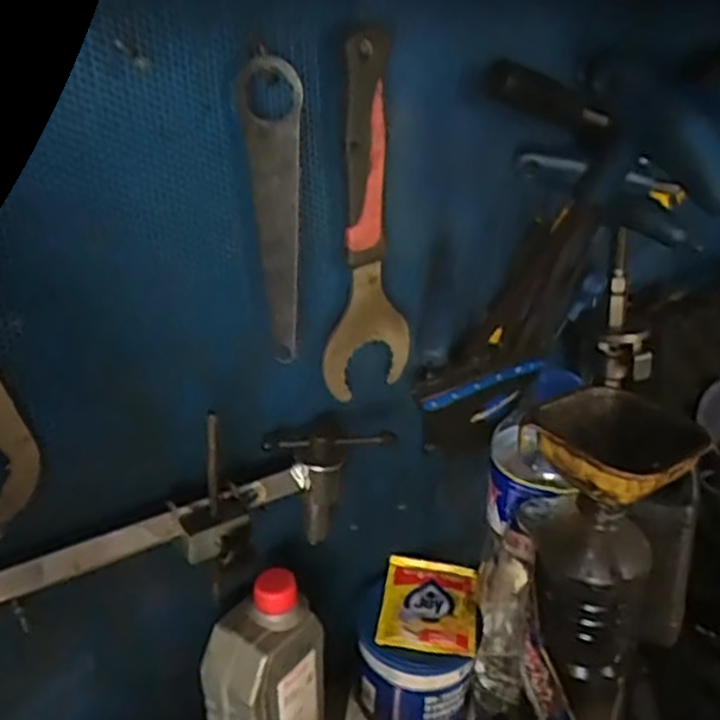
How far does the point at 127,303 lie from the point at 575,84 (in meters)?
0.329

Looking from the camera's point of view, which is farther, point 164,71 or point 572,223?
point 572,223

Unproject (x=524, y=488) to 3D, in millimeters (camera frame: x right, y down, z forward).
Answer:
(120, 94, 541)

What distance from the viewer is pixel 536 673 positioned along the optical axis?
510mm

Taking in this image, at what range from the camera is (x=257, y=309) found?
1.595 ft

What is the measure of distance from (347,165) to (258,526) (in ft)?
0.887

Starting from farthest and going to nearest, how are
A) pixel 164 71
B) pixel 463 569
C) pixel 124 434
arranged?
pixel 463 569 > pixel 124 434 > pixel 164 71

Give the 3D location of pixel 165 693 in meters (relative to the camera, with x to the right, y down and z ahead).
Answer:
(-0.146, 0.250, 0.554)

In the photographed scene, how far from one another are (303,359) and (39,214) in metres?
0.194

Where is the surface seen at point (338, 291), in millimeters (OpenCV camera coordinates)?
(-15, -47, 512)

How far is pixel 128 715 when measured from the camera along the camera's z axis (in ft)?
1.779

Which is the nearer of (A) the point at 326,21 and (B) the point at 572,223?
(A) the point at 326,21

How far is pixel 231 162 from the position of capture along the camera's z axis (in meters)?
0.446

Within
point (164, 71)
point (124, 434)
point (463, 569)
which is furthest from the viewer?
point (463, 569)

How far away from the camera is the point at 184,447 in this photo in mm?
507

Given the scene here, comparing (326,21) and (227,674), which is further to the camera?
(227,674)

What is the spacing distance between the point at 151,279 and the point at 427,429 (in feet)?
0.838

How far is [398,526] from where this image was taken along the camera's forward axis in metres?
0.664

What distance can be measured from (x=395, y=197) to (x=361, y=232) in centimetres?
4.9

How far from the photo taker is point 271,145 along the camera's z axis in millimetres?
430

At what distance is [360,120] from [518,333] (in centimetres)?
21.6

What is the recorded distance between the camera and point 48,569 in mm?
435

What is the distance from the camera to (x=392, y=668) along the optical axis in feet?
1.910
